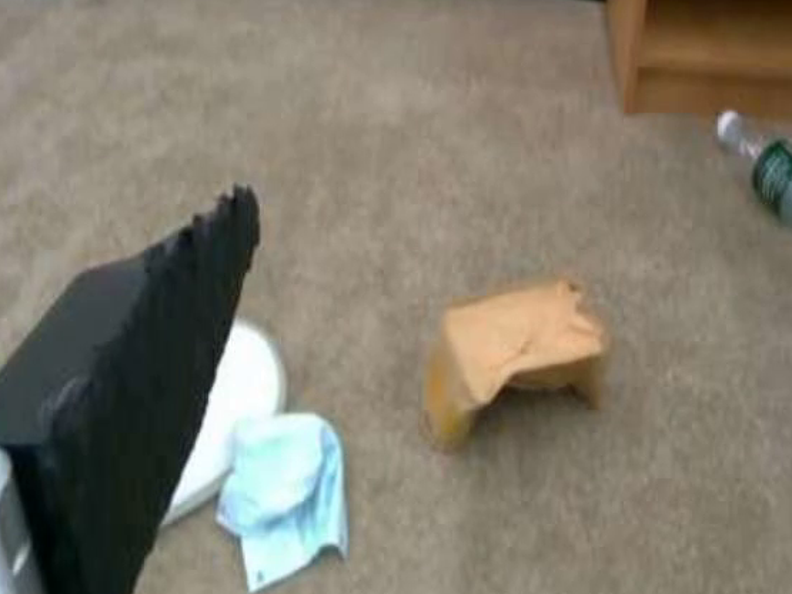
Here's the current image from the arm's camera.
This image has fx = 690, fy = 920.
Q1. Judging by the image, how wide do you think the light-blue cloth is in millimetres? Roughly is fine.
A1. About 100mm.

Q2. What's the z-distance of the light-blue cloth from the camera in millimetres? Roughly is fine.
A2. About 545mm.

